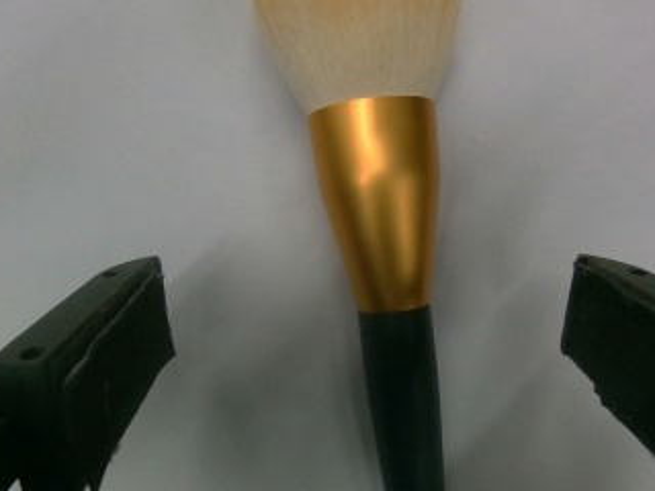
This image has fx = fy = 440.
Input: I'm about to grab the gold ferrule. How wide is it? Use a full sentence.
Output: In reality, the gold ferrule is 2.4 cm wide.
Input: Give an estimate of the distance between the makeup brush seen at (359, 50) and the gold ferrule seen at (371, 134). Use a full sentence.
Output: Taking depth into account, the makeup brush seen at (359, 50) and the gold ferrule seen at (371, 134) are 1.6 cm apart.
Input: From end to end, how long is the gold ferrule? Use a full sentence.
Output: The estimated length of the gold ferrule is 4.4 cm.
